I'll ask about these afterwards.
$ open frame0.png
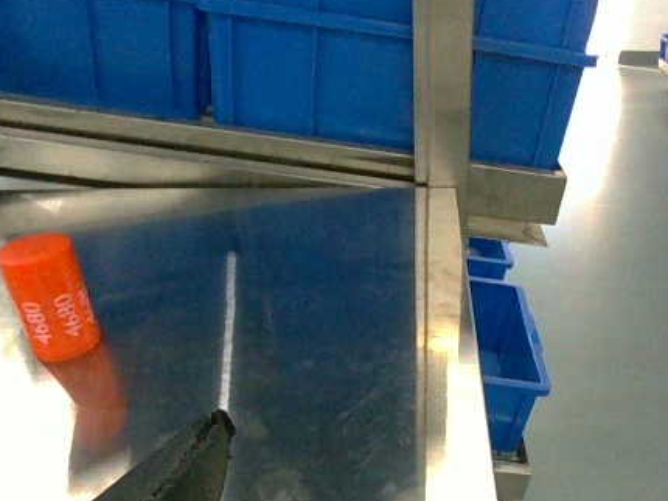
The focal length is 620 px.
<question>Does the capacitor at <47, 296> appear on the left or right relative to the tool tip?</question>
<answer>Left</answer>
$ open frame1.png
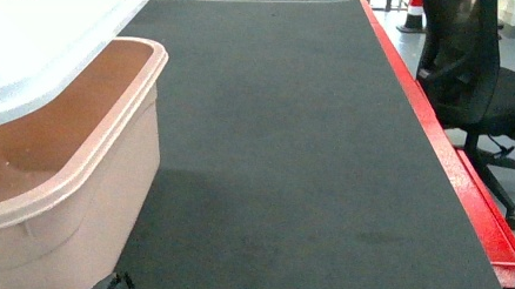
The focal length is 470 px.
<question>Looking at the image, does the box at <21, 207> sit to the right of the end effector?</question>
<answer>No</answer>
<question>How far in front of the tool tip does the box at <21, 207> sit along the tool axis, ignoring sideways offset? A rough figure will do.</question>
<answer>Roughly 13cm</answer>
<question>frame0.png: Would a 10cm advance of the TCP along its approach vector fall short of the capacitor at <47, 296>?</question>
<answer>Yes</answer>
